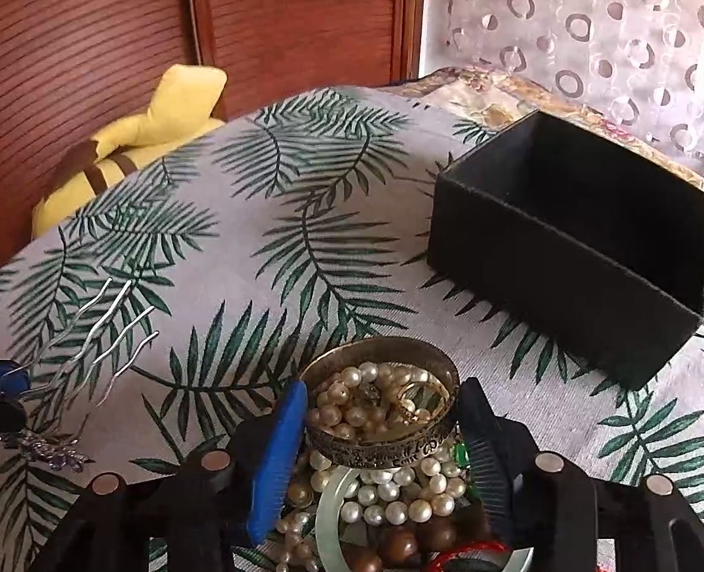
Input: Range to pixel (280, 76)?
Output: 0.898 metres.
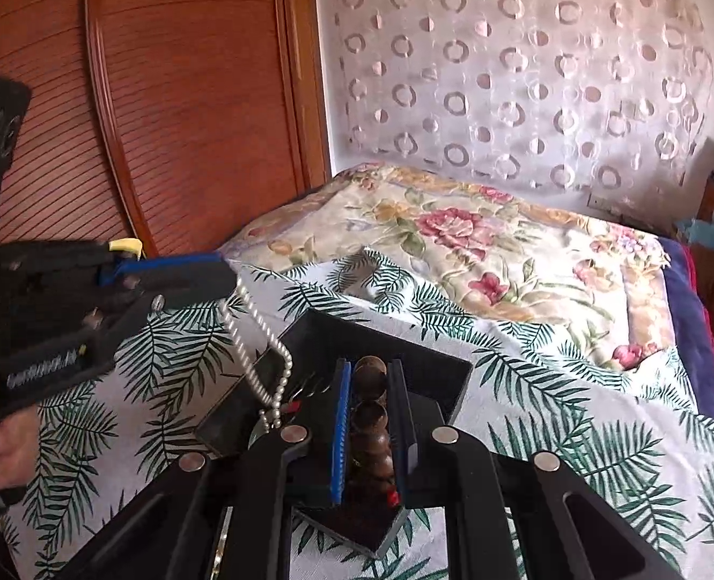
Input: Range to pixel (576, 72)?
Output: 1.155 metres.
